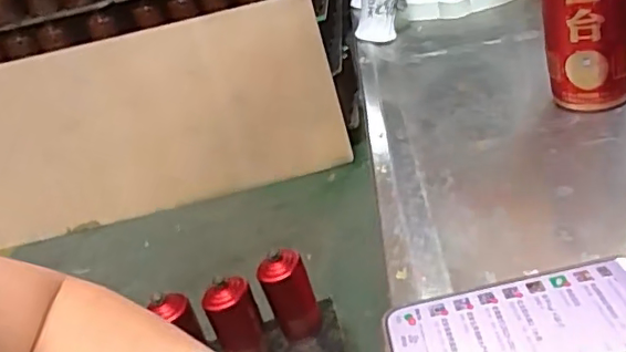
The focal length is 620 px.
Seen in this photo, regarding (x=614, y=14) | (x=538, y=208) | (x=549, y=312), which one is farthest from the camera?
(x=614, y=14)

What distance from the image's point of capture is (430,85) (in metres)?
0.706

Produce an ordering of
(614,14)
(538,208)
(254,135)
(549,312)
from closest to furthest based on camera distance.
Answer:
1. (549,312)
2. (538,208)
3. (614,14)
4. (254,135)

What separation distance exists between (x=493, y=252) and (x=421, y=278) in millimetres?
53

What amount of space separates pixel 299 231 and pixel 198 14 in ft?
2.305

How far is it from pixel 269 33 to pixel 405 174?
132.2 centimetres

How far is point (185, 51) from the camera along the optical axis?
178.2cm

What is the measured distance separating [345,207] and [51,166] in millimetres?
849

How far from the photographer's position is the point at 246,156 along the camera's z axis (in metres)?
1.850

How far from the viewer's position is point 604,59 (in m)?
0.519

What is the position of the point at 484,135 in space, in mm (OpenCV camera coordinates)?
(160, -37, 559)

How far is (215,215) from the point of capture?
2.016 m

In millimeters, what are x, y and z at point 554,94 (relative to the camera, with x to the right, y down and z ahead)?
(237, -79, 575)

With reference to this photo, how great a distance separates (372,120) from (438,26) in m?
0.358

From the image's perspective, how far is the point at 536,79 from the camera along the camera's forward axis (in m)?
0.639

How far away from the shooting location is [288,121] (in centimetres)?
181.6

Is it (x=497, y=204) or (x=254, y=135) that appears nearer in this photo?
(x=497, y=204)

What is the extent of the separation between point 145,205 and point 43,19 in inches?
23.93

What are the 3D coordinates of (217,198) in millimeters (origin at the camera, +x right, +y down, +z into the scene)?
(-289, 67, 2028)

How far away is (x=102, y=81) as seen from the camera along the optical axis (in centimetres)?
184.2

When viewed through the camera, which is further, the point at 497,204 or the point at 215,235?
the point at 215,235

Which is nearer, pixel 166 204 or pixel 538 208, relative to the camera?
pixel 538 208

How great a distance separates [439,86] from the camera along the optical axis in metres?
0.695
